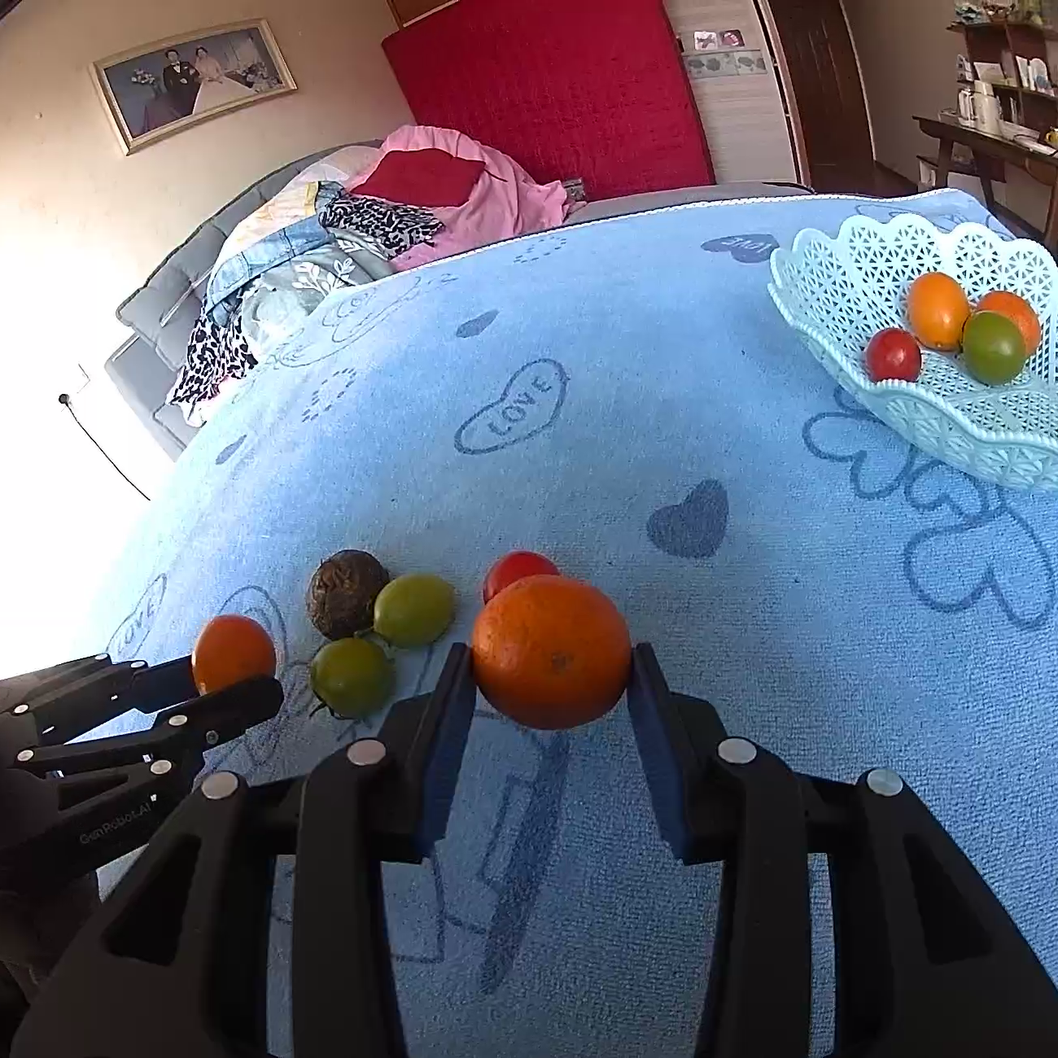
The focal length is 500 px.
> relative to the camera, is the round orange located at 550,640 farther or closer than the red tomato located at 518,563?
closer
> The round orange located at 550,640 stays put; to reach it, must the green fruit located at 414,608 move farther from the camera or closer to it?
closer
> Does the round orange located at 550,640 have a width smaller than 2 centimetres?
No.
